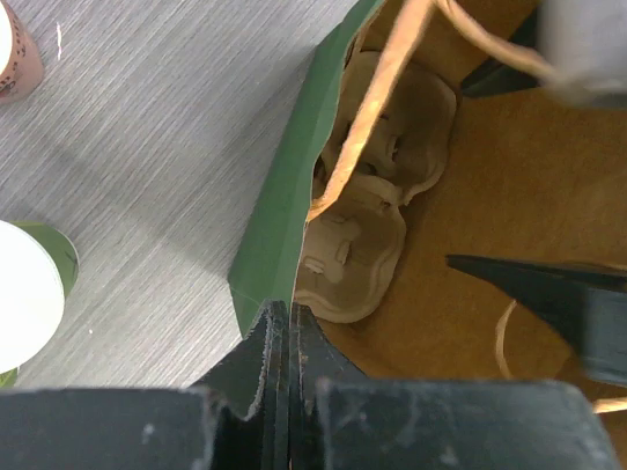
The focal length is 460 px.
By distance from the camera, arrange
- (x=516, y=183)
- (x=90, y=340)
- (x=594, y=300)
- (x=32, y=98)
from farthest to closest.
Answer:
(x=90, y=340) > (x=32, y=98) > (x=516, y=183) > (x=594, y=300)

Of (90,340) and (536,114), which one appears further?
(90,340)

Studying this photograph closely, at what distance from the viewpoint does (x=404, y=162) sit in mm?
372

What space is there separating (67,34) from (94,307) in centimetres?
20.6

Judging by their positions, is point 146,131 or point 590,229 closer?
point 590,229

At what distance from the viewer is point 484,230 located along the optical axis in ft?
0.93

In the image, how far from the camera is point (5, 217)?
331 mm

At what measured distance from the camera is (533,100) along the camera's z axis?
276mm

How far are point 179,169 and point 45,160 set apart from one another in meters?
0.10

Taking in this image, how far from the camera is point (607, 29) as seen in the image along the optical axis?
2.56 inches

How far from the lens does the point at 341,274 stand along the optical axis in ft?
1.21

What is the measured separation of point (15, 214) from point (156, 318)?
0.435 feet

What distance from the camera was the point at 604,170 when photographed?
8.46 inches

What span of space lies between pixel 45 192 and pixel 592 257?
1.166 feet

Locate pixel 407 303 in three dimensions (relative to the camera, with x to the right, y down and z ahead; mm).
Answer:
(67, 49, 326)

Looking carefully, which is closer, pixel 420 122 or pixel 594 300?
pixel 594 300

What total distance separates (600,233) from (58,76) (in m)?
0.36

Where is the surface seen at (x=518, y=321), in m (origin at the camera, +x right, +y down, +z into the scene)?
(0.099, 0.042, 0.221)

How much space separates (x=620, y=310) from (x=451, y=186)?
0.772 ft

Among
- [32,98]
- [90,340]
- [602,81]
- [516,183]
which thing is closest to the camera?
[602,81]

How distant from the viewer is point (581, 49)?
0.228 feet

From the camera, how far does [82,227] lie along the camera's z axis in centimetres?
34.6

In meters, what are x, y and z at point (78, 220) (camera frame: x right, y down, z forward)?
(-0.183, -0.011, 0.345)
